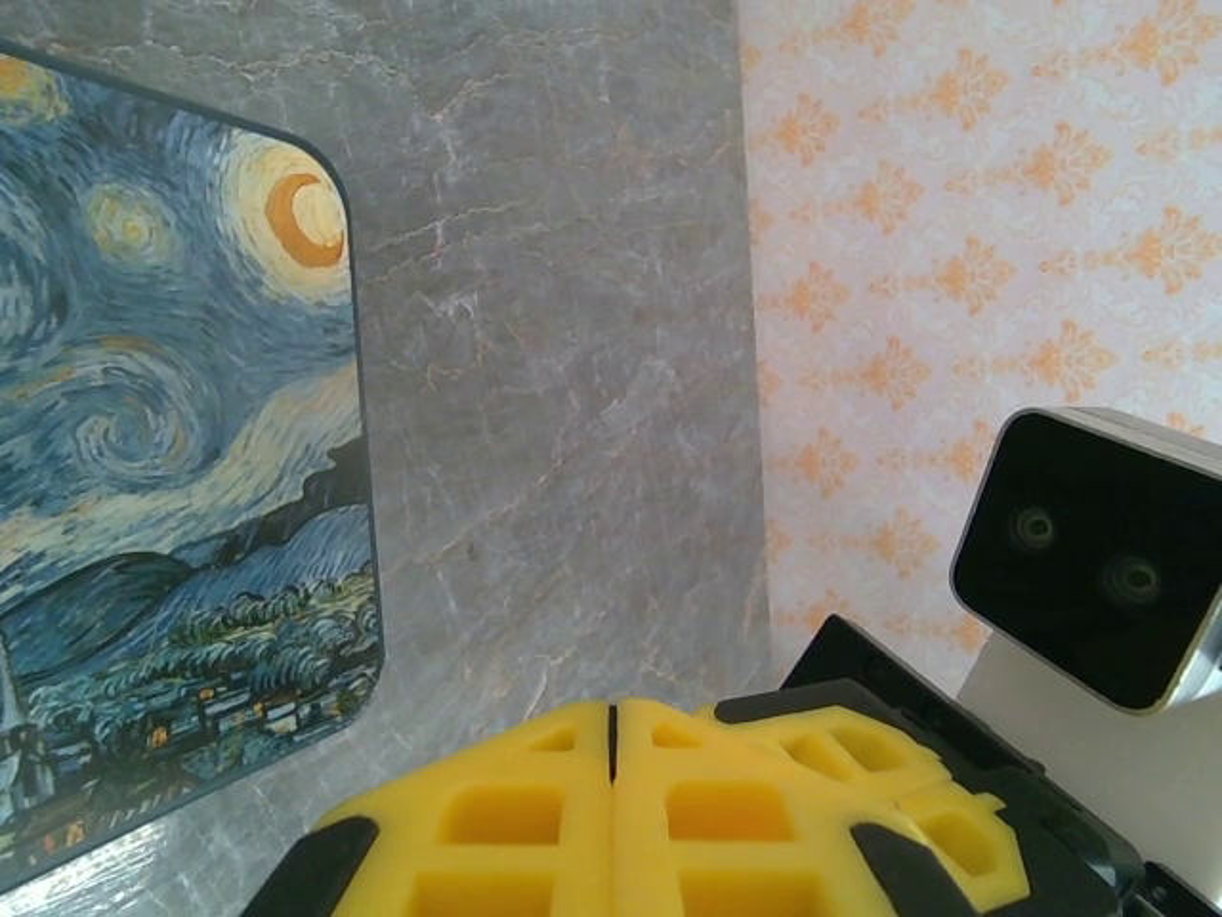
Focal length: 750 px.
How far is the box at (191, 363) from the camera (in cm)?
13.7
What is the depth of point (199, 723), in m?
0.14
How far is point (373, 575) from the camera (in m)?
0.17
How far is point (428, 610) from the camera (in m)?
0.29
